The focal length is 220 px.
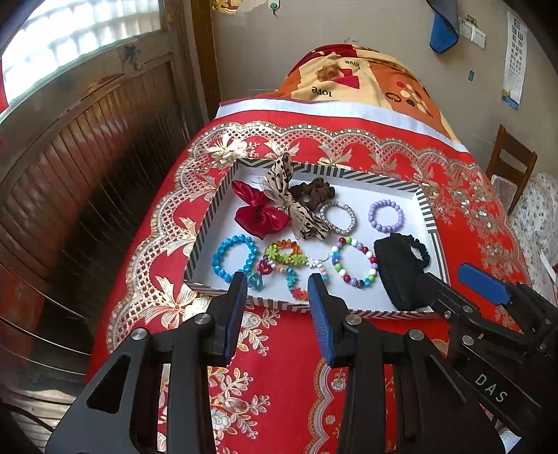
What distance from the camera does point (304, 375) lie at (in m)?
0.190

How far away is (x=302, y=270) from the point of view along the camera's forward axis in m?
0.266

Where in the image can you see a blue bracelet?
(234, 257)

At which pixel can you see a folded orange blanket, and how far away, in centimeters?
(356, 84), 45.0 centimeters

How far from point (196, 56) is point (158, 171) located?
0.416 m

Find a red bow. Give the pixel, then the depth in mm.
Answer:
(260, 215), 290 mm

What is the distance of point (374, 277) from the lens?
256mm

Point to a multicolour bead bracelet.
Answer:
(354,262)

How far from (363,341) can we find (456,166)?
58.7cm

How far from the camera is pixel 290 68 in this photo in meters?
0.619

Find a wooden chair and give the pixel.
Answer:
(511, 157)

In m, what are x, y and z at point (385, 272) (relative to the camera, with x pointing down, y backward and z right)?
(0.055, -0.244, 0.139)

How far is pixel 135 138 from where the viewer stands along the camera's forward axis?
39.8cm

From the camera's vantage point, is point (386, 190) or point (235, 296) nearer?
point (235, 296)

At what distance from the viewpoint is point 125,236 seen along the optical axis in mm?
407

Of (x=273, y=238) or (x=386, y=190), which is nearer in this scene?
(x=273, y=238)

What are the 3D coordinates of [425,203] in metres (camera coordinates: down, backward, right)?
(-0.043, -0.292, 0.247)

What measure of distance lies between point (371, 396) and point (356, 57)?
2.676 feet

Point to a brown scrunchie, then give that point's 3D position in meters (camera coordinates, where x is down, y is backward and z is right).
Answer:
(314, 190), at (-0.056, -0.313, 0.057)

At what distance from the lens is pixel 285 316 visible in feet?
0.762

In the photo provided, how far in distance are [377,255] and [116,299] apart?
0.370 metres

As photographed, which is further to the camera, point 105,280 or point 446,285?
point 105,280

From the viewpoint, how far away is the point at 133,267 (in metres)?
0.266
